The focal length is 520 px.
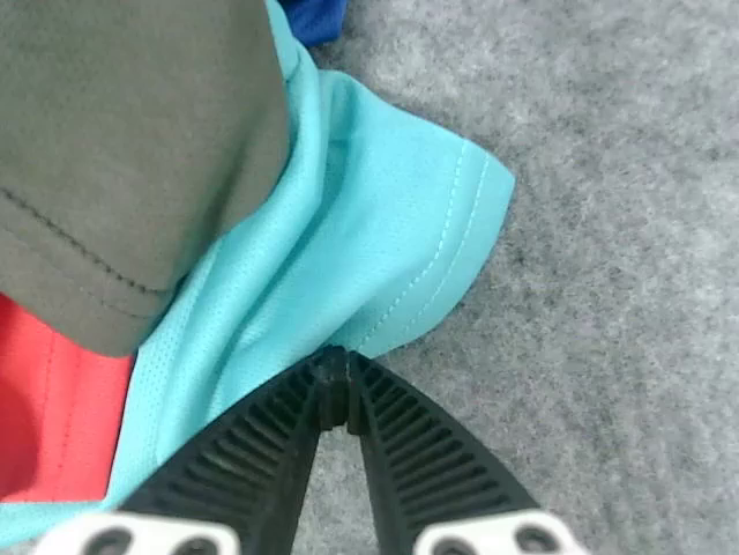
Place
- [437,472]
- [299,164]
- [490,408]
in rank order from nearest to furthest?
[437,472] → [299,164] → [490,408]

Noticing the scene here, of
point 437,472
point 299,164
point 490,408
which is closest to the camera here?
point 437,472

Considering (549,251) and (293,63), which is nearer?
(293,63)

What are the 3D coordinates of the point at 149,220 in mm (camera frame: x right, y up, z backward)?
(-40, 10, -89)

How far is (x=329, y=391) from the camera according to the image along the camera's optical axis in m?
0.11

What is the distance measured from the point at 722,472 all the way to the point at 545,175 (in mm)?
85

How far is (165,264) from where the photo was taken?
9.5 cm

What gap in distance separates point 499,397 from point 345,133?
76mm

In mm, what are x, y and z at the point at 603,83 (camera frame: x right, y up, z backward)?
(59, 51, -138)

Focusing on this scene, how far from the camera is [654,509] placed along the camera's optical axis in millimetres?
128

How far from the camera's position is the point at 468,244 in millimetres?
125

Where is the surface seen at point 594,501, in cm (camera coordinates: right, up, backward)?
(5.3, -5.5, -12.9)

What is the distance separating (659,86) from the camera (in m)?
0.14

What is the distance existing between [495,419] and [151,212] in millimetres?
93

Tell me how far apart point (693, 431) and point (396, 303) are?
0.08 metres

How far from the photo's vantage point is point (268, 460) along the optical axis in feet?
0.29

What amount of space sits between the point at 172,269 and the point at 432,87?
0.280 ft

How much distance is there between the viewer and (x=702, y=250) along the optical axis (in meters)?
0.13

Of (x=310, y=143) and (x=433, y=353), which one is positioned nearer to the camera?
(x=310, y=143)

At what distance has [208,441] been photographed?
0.292ft

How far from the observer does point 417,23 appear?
0.469 ft

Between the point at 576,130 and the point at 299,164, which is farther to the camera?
the point at 576,130
